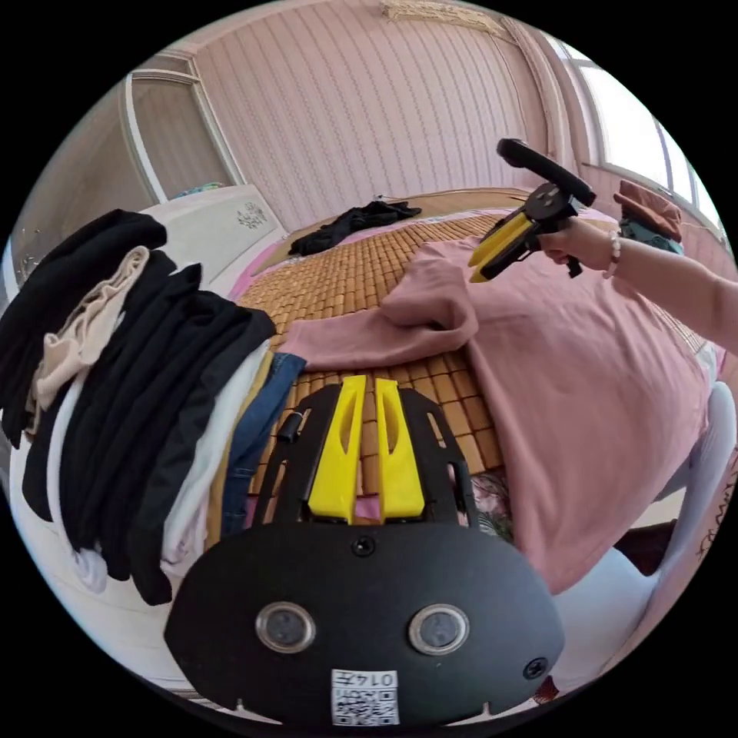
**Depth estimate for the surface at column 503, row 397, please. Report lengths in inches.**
Roughly 9.2 inches.

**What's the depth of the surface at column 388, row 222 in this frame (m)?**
That's 0.882 meters.

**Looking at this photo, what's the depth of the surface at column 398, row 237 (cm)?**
73.2 centimeters or so.

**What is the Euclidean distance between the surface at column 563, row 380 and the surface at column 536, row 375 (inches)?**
My estimate is 1.6 inches.

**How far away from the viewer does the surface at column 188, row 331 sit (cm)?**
16.7 centimeters from the camera.

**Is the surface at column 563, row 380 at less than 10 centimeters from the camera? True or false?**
false

